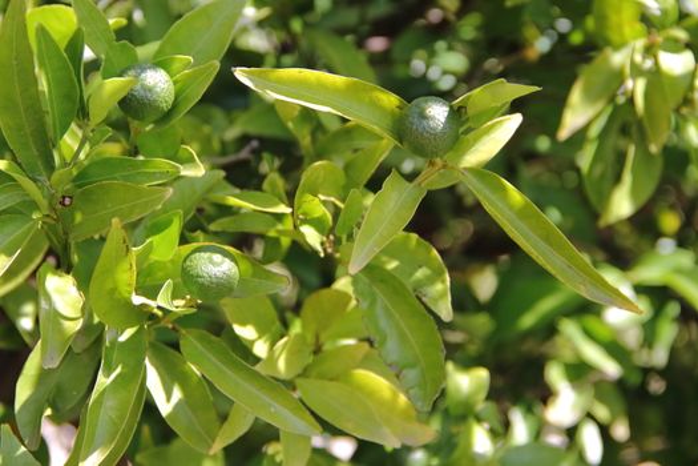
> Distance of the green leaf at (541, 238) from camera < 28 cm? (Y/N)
N
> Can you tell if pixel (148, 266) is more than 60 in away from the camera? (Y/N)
N
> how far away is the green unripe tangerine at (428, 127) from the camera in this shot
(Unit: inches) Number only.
24.7
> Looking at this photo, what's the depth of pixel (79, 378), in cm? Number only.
69.4
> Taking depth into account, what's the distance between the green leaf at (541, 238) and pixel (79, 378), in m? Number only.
0.200
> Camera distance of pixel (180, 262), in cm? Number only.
64.4
